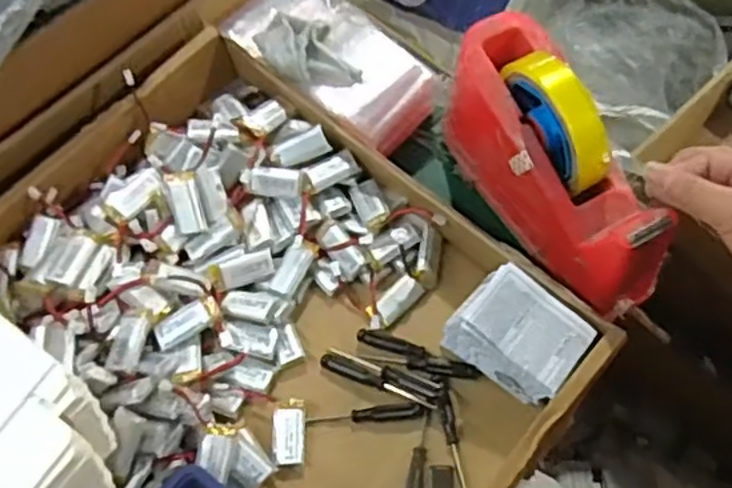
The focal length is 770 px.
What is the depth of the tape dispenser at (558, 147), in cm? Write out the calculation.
Edge pixels: (460, 42), (649, 297)
Real size ≈ 21.3 cm
Size in pixels = √((649 - 460)² + (297 - 42)²) = 317 px
Depth = focal length · real size / size in pixels = 770 · 21.3 / 317 = 51.7 cm
